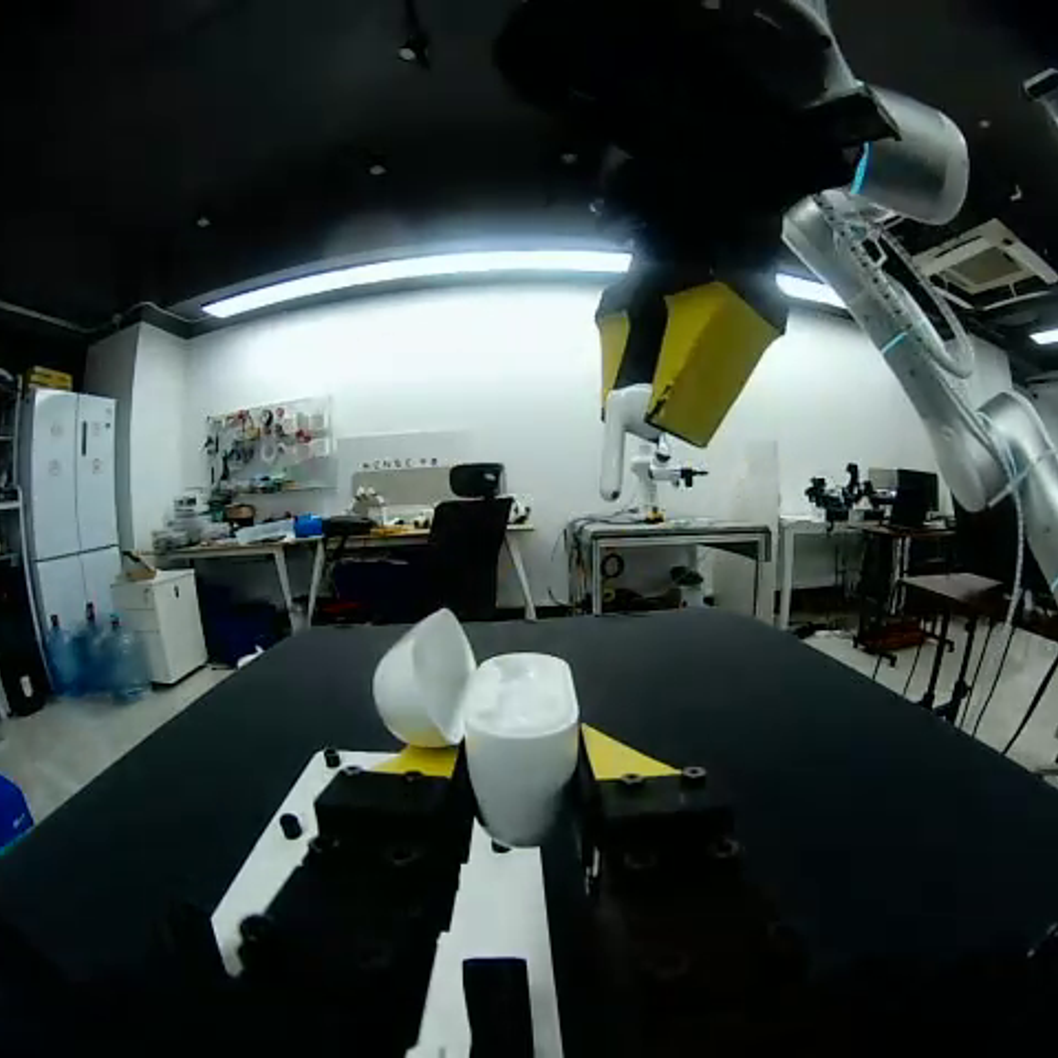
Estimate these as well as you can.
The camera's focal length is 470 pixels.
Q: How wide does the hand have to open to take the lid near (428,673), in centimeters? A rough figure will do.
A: About 2 cm across.
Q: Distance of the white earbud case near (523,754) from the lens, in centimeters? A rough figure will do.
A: Estimated at 9 cm.
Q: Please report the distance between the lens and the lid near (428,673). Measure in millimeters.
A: Maybe 107 mm.
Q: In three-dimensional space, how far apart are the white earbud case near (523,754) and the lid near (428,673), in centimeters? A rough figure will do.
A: They're about 3 cm apart.
